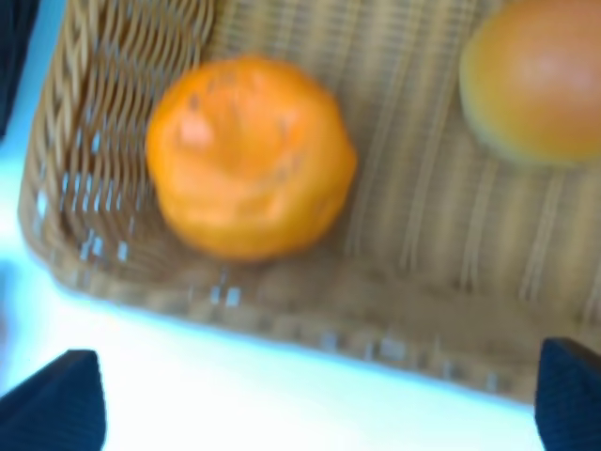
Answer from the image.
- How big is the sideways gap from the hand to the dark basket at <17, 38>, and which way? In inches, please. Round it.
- Left by 5 in.
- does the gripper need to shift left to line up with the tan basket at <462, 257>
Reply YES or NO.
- NO.
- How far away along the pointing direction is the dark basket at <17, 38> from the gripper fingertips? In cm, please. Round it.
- Roughly 16 cm.
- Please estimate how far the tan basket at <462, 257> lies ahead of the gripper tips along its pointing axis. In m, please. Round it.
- Roughly 0.12 m.
